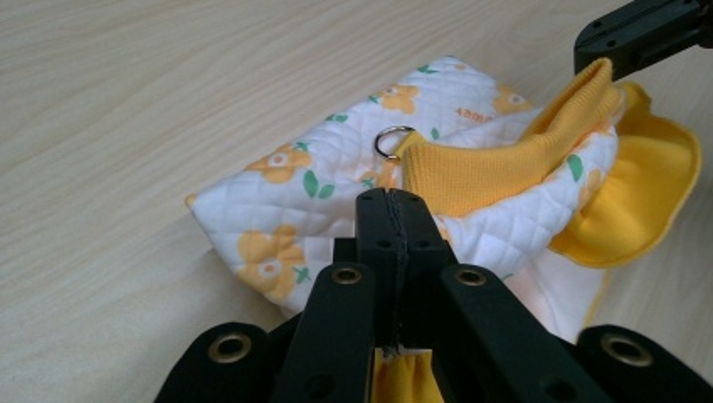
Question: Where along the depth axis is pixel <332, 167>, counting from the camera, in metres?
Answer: Roughly 0.163 m.

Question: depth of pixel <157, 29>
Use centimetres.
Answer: Roughly 23.6 cm.

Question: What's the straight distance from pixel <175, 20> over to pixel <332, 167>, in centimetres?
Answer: Roughly 17.3 cm.

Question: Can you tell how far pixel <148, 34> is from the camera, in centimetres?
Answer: Roughly 23.2 cm.

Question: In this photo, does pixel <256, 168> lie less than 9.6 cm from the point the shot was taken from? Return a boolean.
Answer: False

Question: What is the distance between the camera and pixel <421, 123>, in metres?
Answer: Roughly 0.204 m.

